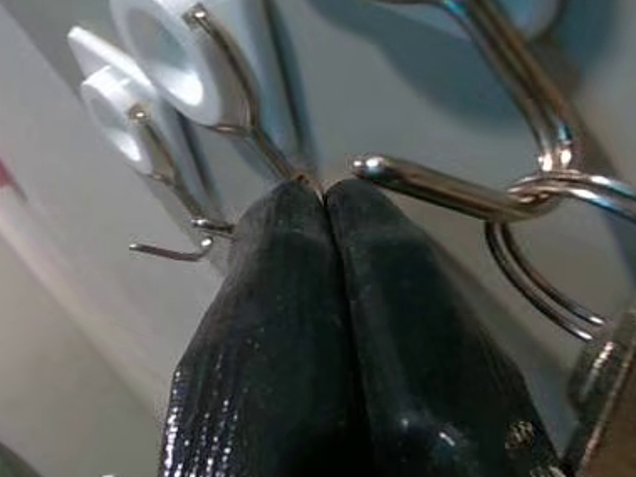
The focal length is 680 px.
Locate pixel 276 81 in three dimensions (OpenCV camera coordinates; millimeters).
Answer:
(-7, -26, 109)

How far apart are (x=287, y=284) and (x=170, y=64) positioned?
0.067 m

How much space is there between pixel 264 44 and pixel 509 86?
0.046 meters

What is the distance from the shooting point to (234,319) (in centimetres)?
6.7

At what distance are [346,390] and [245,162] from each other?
0.293 feet

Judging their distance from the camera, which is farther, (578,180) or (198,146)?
(198,146)

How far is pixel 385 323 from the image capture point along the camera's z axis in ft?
0.224

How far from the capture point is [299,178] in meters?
0.130

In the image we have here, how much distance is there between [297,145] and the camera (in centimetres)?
12.2

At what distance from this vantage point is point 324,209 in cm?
9.5

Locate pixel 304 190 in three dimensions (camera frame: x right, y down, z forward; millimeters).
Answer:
(-2, -7, 97)

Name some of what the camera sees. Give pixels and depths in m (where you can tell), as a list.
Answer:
- hook [467, 193]: 0.068 m
- key ring [601, 247]

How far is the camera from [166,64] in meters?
0.122

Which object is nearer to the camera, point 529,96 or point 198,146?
point 529,96

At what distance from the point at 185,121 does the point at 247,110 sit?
46 millimetres

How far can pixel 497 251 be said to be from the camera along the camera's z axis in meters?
0.085

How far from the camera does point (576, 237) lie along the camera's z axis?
84mm

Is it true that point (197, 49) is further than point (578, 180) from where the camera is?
Yes
